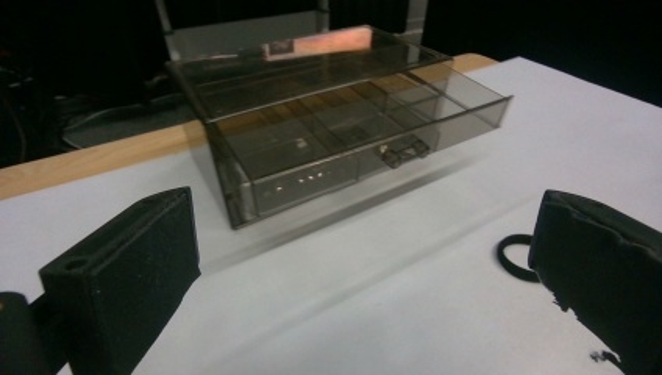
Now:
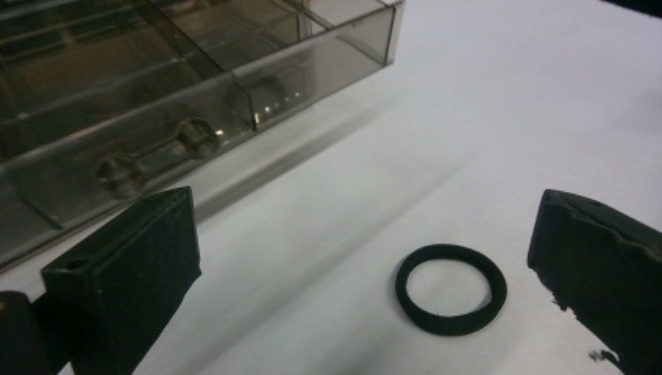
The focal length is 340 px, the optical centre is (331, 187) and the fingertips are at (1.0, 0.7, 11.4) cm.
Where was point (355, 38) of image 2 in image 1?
[481, 114]
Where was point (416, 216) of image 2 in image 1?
[505, 220]
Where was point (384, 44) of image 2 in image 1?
[498, 117]
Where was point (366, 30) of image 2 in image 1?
[489, 110]
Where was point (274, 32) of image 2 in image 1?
[418, 106]
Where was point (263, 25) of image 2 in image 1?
[411, 103]
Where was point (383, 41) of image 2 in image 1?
[497, 116]
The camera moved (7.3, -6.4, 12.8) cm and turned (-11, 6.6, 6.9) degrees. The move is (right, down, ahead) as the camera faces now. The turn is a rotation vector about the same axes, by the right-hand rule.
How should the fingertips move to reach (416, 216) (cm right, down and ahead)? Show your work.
Same point in image 1: (505, 220)
Lens distortion: small
With the camera's turn undone = (505, 220) rotated by (11, -6.6, -6.9) degrees = (458, 137)
Parallax in y = 137 - 216 = -79 px
Pixels from centre = 137 - 187 = -50 px
Depth = (focal length * move down - pixels from centre * move ahead) / parallax = (340 * (-6.4) - (-50) * 12.8) / (-79) = (-2176 - (-640)) / (-79) = -1536 / (-79) = 19.4 cm
Right of the camera = (x - centre x) * depth / focal length = (416 - 331) * 19.4 / 340 = 4.8 cm
Down from the camera = (y - centre y) * depth / focal length = (216 - 187) * 19.4 / 340 = 1.7 cm
Offset = (right, down, depth) - fingertips = (4.8, 1.7, 19.4) - (1.0, 0.7, 11.4) = (3.8, 1.0, 8.0) cm
Would the fingertips close on that exact spot? no
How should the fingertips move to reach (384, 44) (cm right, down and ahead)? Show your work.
Same point in image 1: (498, 117)
Lens distortion: small
With the camera's turn undone = (498, 117) rotated by (11, -6.6, -6.9) degrees = (447, 32)
Parallax in x = 447 - 384 = 63 px
Pixels from centre = 447 - 331 = 116 px
Depth = (focal length * move right - pixels from centre * move ahead) / parallax = (340 * 7.3 - 116 * 12.8) / 63 = (2482 - 1484.8) / 63 = 997.2 / 63 = 15.8 cm
Right of the camera = (x - centre x) * depth / focal length = (384 - 331) * 15.8 / 340 = 2.5 cm
Down from the camera = (y - centre y) * depth / focal length = (44 - 187) * 15.8 / 340 = -6.6 cm
Offset = (right, down, depth) - fingertips = (2.5, -6.6, 15.8) - (1.0, 0.7, 11.4) = (1.5, -7.3, 4.4) cm
Would the fingertips close on that exact spot? no
